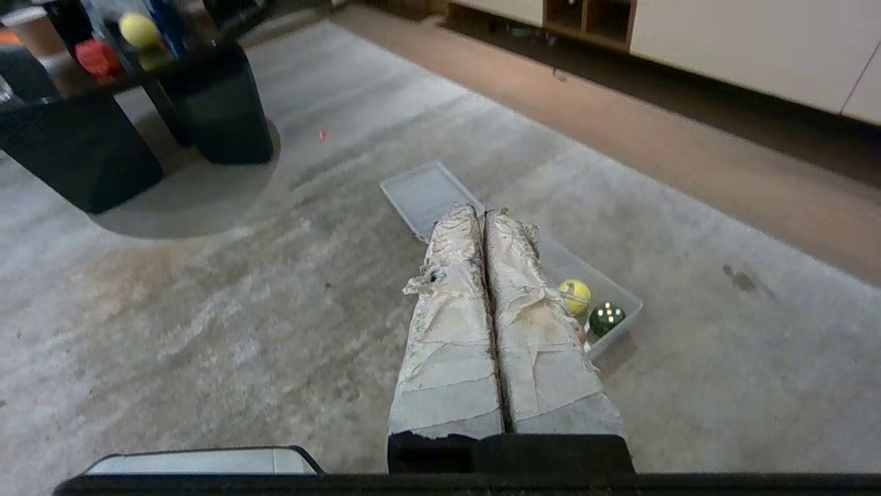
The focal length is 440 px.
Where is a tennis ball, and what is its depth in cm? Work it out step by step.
Position in the image: (573, 288)
Edge pixels: (568, 279), (584, 311)
Apparent span = sqrt((584 - 568)^2 + (311 - 279)^2) = 36 px
Real span ≈ 6.6 cm
Distance from the camera = focal length * real span / apparent span = 440 * 6.6 / 36 = 80.7 cm
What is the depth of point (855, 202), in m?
0.992
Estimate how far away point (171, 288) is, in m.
1.056
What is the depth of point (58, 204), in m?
1.383
